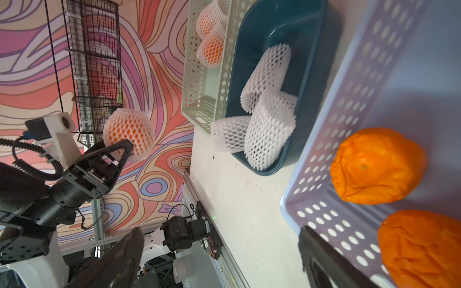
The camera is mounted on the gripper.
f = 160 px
Tell the distance of the fingers tips to the blue basket located at 303,24.
30.5 centimetres

What left-right shift would put the TCP in line with the orange located at 380,162?
13.9 centimetres to the right

Along the approach direction, how far must the gripper still advance to reach the orange located at 380,162?
6.0 centimetres

